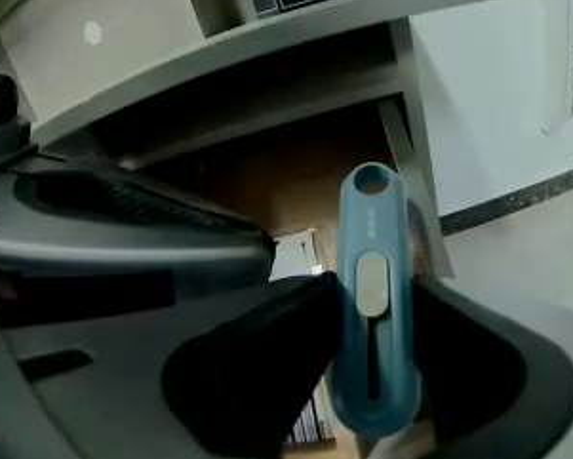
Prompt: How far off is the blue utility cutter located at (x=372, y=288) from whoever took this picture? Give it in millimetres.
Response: around 109 mm

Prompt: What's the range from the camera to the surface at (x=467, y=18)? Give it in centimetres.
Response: around 37.3 cm

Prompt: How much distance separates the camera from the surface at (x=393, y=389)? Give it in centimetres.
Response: around 9.8 cm

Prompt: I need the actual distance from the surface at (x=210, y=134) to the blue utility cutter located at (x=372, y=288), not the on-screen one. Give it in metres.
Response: around 0.129 m

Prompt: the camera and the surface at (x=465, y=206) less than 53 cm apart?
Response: no

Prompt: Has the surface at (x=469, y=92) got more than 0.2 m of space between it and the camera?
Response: yes

